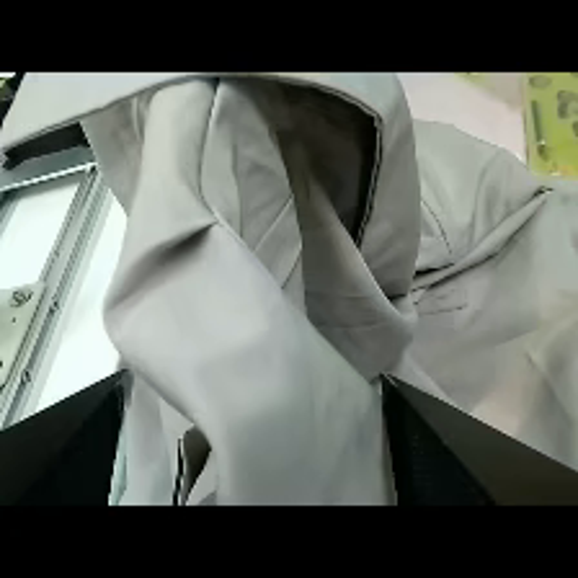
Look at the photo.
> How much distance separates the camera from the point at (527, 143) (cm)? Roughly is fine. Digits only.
43
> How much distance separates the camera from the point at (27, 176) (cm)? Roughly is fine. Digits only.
67
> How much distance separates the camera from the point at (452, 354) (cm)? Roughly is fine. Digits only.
37
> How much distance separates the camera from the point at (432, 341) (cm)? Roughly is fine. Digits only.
38
